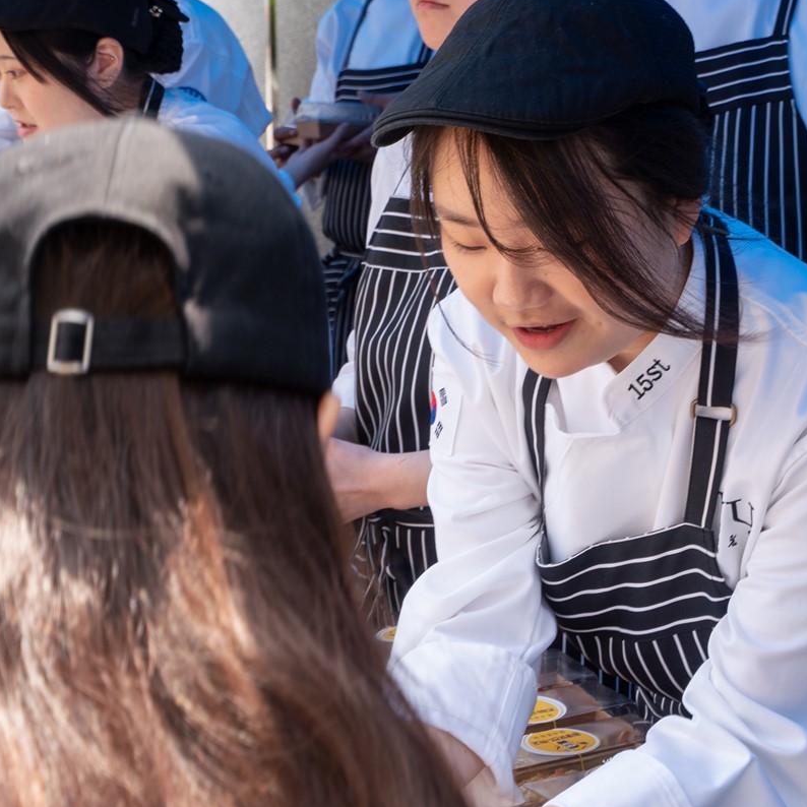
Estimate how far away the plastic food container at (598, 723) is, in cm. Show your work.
Edges: (513, 767), (642, 736)
Real span ≈ 12.7 cm
Span in the image = sqrt((642 - 513)^2 + (767 - 736)^2) = 133 px
Focal length ≈ 1590 px
Depth = focal length * real span / span in the image = 1590 * 12.7 / 133 = 151.8 cm
